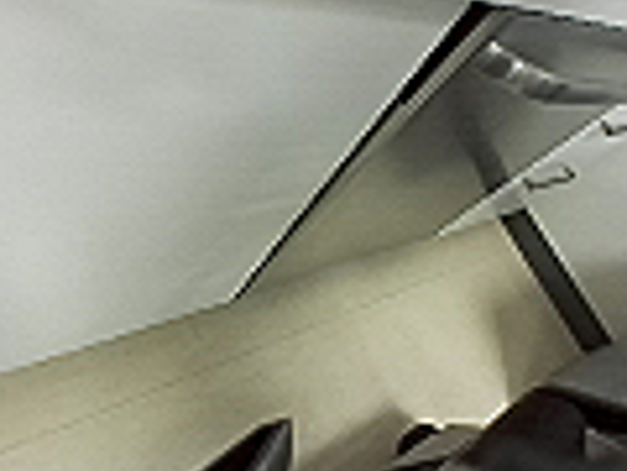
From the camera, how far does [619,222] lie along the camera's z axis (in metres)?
1.332

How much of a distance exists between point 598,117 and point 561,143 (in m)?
0.087

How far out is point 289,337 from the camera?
109.1cm

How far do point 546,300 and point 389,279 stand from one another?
0.653 m

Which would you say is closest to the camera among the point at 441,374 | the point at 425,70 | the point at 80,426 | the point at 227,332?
the point at 425,70

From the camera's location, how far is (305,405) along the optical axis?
3.381ft

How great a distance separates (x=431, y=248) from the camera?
143.7 cm

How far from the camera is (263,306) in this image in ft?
3.619

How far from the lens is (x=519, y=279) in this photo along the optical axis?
1.556 meters

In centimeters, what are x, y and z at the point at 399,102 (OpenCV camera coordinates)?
(9.5, -14.7, 51.7)

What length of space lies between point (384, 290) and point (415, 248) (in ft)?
0.668

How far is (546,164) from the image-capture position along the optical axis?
110.0cm

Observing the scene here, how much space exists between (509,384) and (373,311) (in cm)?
46.8

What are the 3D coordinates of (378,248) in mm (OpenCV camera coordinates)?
(163, 32, 1166)

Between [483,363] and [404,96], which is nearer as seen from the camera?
[404,96]

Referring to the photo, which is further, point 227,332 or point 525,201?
point 525,201

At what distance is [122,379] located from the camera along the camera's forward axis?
912 mm
